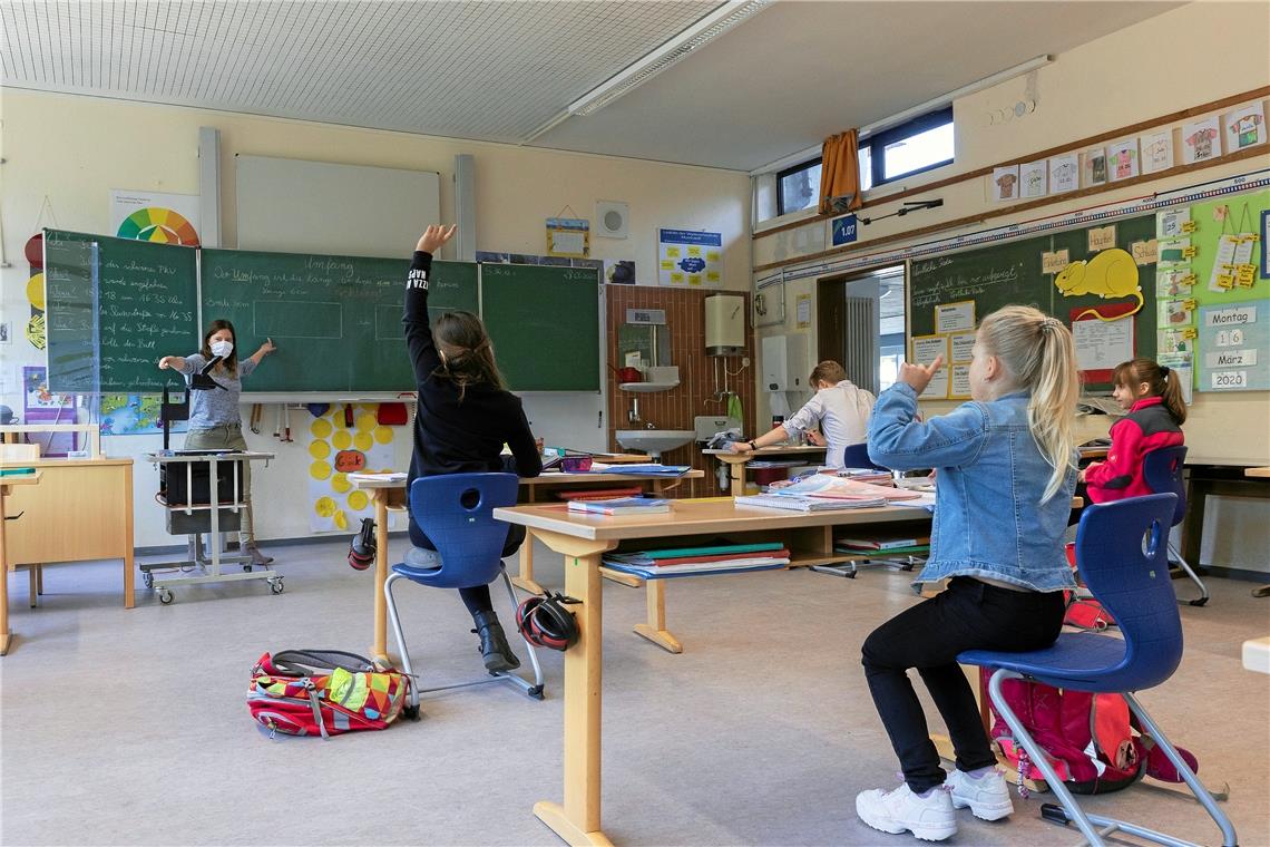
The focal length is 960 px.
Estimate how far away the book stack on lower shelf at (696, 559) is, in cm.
200.2
